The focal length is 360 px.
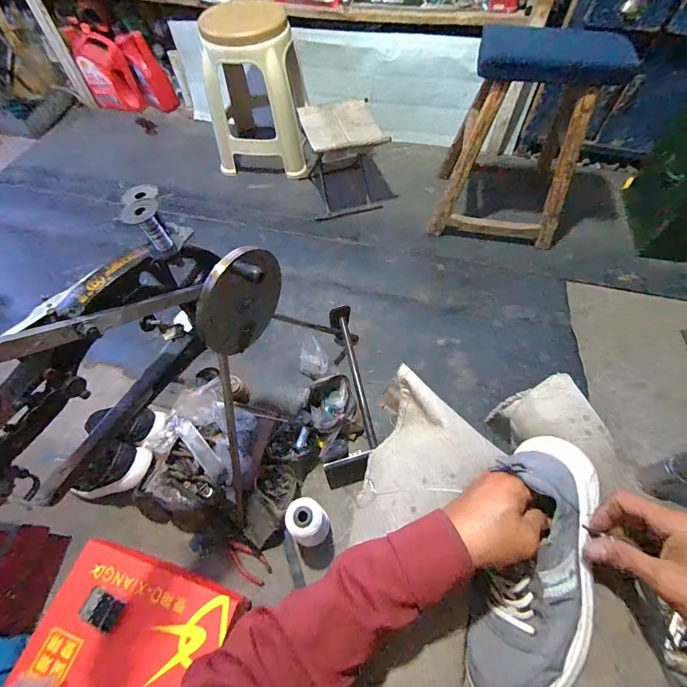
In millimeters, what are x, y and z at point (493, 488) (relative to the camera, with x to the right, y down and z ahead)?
(138, 134, 334)

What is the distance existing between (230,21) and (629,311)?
52.73 inches

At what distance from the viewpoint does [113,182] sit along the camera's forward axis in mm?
1137

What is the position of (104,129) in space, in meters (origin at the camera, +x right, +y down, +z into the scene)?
(-0.876, -0.783, 1.331)

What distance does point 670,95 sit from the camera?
3.256 feet

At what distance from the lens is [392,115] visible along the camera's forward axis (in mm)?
1343

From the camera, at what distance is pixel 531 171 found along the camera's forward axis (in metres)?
1.18

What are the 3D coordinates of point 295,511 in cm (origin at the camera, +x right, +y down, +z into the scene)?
(-8.2, 28.4, 61.5)

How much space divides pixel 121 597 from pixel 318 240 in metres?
0.93

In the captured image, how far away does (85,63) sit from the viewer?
1.30 metres

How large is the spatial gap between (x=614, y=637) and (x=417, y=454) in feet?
0.74

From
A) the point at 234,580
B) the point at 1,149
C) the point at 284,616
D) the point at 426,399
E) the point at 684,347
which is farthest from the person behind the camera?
the point at 1,149

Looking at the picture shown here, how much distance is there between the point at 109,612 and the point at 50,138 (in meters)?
1.57

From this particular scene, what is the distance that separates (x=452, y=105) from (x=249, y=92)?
705mm

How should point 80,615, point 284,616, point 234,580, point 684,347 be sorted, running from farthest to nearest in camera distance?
point 684,347, point 234,580, point 80,615, point 284,616

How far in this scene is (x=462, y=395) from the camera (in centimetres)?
86.6

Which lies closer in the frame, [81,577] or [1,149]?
[81,577]

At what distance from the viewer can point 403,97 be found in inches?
50.79

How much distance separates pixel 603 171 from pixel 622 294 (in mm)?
522

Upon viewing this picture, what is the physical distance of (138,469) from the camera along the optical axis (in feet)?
2.29

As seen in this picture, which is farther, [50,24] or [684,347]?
[50,24]

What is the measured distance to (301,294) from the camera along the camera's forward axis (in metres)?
1.00

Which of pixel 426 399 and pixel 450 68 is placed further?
pixel 450 68
